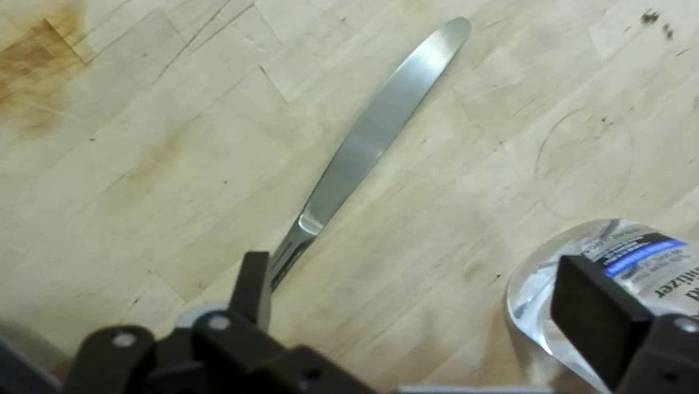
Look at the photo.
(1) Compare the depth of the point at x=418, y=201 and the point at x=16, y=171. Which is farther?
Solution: point at x=418, y=201
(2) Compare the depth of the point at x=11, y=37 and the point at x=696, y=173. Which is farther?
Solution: point at x=696, y=173
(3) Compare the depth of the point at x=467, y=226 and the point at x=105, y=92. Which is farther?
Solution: point at x=467, y=226
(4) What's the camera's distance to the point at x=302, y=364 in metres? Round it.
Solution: 0.09
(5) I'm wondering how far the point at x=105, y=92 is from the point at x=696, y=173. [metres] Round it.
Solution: 0.35
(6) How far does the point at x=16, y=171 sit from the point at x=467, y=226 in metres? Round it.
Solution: 0.24
